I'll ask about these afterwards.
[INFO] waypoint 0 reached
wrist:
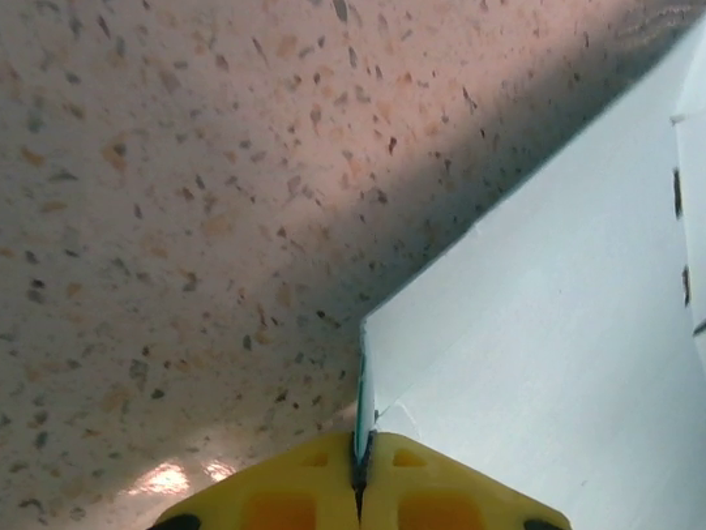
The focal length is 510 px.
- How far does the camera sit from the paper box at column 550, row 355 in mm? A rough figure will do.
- Depth: 161 millimeters.
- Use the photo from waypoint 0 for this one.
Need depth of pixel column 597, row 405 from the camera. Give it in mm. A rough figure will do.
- Estimated at 186 millimeters.
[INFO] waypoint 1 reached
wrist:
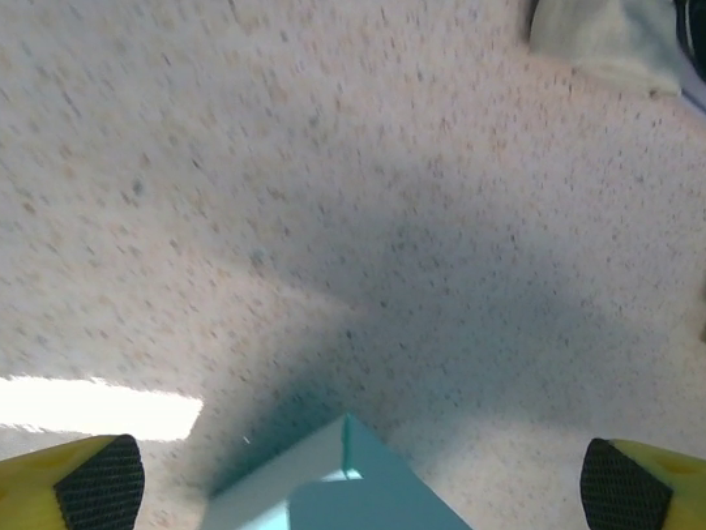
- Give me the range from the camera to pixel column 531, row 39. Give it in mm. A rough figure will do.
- 270 millimeters from the camera.
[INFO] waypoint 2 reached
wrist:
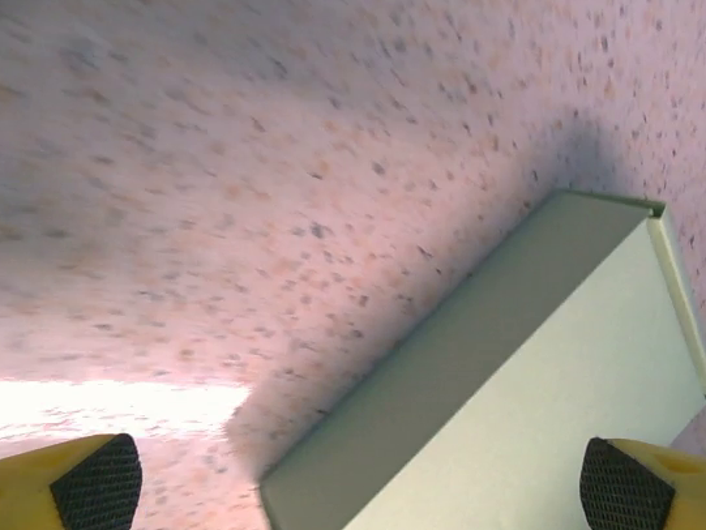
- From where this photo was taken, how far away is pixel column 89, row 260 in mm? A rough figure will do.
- Somewhere near 126 millimeters.
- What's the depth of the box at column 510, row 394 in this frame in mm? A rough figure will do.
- The depth is 150 millimeters.
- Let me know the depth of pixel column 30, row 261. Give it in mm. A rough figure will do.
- Approximately 120 millimeters.
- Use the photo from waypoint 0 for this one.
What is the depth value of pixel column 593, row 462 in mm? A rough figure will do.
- Maybe 195 millimeters.
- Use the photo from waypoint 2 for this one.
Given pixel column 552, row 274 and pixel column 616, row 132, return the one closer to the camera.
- That would be pixel column 552, row 274.
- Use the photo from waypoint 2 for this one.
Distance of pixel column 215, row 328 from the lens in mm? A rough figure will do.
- I'd estimate 146 millimeters.
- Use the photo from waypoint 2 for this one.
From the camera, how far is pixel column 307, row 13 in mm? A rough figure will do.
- That's 133 millimeters.
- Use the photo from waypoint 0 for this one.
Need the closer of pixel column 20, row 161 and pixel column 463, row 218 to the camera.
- Pixel column 20, row 161, I think.
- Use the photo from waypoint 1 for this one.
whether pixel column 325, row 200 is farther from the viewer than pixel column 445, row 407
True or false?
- False.
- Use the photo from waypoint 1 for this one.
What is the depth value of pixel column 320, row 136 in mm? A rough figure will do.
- That's 247 millimeters.
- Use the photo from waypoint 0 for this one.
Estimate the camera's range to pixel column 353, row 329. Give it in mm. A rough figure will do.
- It's roughly 116 millimeters from the lens.
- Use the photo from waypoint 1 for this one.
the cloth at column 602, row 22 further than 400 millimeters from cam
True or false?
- False.
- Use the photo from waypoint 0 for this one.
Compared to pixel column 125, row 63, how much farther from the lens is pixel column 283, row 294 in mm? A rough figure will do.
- Around 23 millimeters, I think.
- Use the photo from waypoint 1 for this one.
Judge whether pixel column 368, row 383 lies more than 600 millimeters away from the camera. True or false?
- False.
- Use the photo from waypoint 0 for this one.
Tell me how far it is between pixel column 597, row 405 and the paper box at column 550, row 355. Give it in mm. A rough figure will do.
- It comes to 44 millimeters.
